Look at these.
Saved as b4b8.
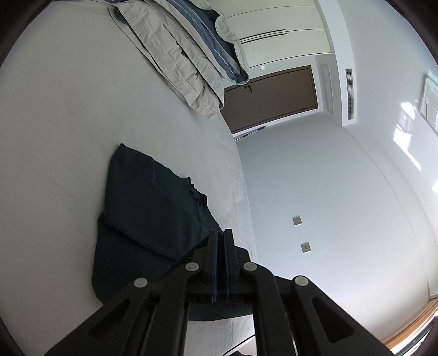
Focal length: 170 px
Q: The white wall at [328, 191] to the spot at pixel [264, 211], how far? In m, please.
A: approx 0.83 m
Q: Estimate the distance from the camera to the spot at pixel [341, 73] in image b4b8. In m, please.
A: Approximately 1.52 m.
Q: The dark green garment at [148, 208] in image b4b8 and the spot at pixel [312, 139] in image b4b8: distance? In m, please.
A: It comes to 2.70 m.
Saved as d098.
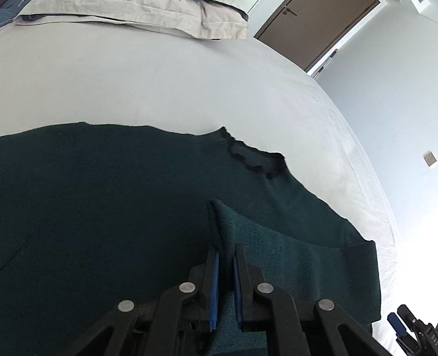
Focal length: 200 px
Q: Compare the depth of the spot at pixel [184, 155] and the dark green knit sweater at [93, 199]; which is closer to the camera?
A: The dark green knit sweater at [93, 199] is nearer the lens.
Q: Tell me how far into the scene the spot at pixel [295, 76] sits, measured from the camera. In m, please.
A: The depth is 0.81 m.
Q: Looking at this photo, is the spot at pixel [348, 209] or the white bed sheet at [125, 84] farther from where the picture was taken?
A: The spot at pixel [348, 209] is farther.
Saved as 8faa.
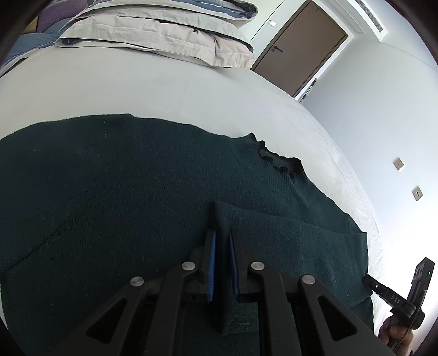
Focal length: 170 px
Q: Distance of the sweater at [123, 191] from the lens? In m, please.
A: Roughly 0.11 m from the viewpoint.
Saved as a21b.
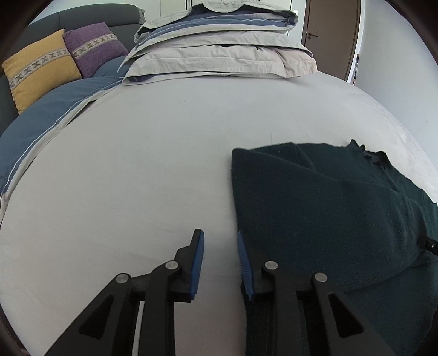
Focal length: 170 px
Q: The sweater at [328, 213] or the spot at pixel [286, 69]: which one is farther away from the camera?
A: The spot at pixel [286, 69] sits farther back.
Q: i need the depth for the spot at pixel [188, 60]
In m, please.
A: 0.44 m, roughly.
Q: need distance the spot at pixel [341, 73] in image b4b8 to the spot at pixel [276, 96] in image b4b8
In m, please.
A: Straight line: 1.25 m.
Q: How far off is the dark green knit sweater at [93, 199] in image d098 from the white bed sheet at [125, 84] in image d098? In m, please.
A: About 0.19 m, straight-line.
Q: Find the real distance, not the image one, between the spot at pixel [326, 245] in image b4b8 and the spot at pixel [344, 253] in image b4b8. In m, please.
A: Just about 0.23 m.
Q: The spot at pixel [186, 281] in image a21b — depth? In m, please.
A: It's roughly 0.07 m from the lens.
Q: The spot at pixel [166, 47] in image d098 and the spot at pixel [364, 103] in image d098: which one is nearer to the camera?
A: The spot at pixel [166, 47] in image d098 is nearer.
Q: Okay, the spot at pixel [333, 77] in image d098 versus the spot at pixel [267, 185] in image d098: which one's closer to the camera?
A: The spot at pixel [267, 185] in image d098 is the nearer one.
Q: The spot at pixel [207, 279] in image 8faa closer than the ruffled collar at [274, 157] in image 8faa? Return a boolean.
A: true
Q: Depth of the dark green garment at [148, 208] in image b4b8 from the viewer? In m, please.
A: 0.27 m from the camera.
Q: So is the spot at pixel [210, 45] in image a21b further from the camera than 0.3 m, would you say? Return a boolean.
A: true
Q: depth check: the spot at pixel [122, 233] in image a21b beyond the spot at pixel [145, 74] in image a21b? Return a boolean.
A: false
